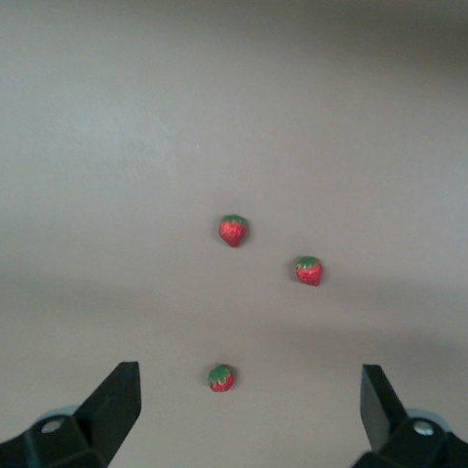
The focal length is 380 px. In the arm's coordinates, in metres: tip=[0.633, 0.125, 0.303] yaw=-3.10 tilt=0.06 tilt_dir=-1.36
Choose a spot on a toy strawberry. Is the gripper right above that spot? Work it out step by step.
Toy strawberry: pixel (221, 375)
Spot straight below the gripper: (271, 270)
Error right in the image ≈ -0.061 m
Error up in the image ≈ -0.127 m
Image right, in the arm's axes = (cos(yaw), sin(yaw)) = (cos(-3.10), sin(-3.10)) = (-0.999, -0.042)
Image up, in the arm's axes = (-sin(yaw), cos(yaw)) = (0.042, -0.999)
Move = error right * image right + error up * image up = -0.061 * (-0.999, -0.042) + (-0.127) * (0.042, -0.999) = (0.056, 0.129) m
Target = tip + move = (0.633, 0.125) + (0.056, 0.129) = (0.689, 0.254) m
Distance to move = sqrt(0.056^2 + 0.129^2) = 0.141 m
Lined up (within 0.02 m)? 0.141 >= 0.02, so no
